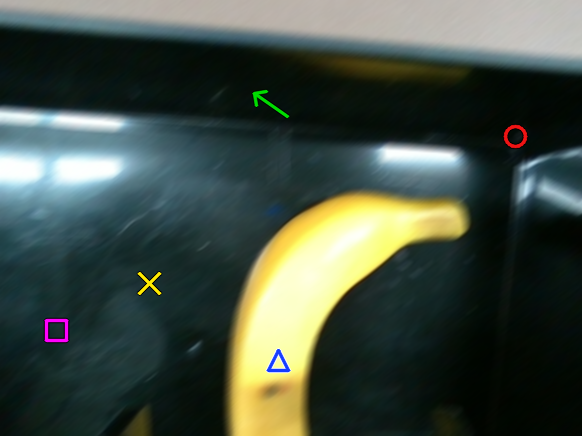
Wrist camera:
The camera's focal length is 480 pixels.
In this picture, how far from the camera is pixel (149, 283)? ~22.7 cm
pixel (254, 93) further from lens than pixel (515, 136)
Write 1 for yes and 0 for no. 0
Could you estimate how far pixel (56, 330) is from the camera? ~22.8 cm
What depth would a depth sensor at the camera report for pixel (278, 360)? ~18.9 cm
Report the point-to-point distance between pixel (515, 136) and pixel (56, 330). ~23.0 cm
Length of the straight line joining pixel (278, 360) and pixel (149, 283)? ~7.6 cm
